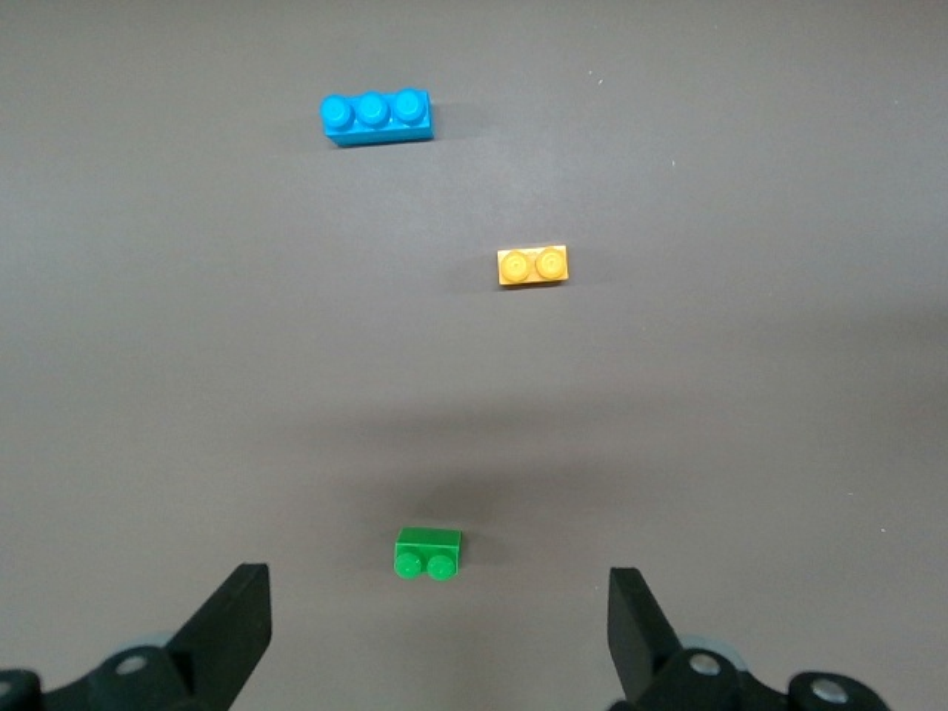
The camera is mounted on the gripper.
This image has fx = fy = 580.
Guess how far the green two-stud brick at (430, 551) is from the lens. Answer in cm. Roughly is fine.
57cm
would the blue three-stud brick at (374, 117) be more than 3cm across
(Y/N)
Y
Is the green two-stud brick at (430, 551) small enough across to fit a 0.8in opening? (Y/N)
N
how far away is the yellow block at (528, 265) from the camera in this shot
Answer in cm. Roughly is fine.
52cm
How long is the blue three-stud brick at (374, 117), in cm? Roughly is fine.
9cm
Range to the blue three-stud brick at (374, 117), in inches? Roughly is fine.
20in
